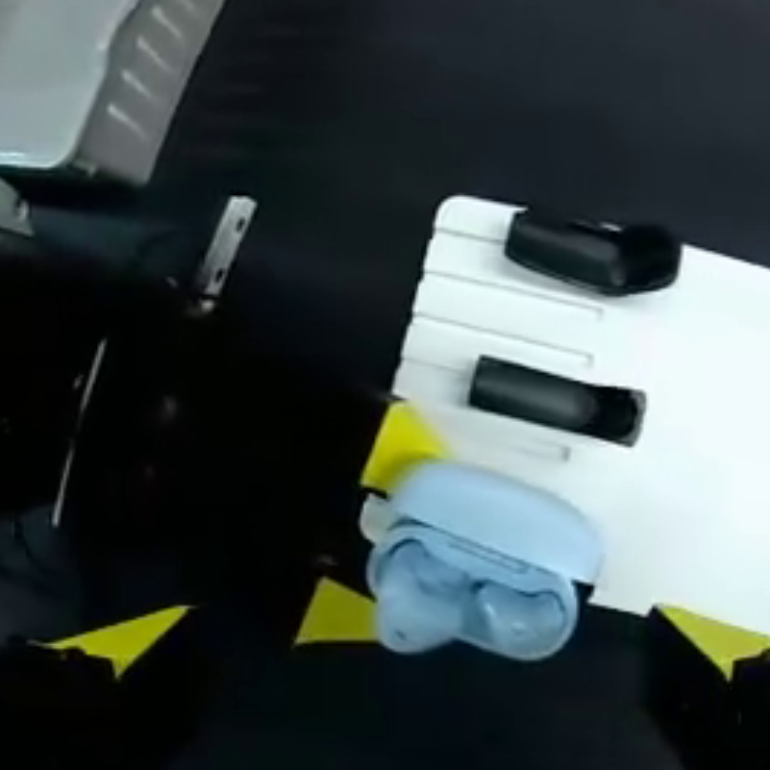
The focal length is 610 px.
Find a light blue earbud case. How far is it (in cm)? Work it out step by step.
Pixel: (480, 569)
Edge pixels: (372, 538), (577, 606)
Size in pixels = √((577 − 372)² + (606 − 538)²) = 216 px
Actual size ≈ 4.8 cm
Depth = focal length × actual size / size in pixels = 610 × 4.8 / 216 = 13.6 cm
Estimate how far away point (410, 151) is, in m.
0.273
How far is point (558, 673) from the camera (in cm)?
25.1
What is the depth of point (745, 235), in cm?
24.4
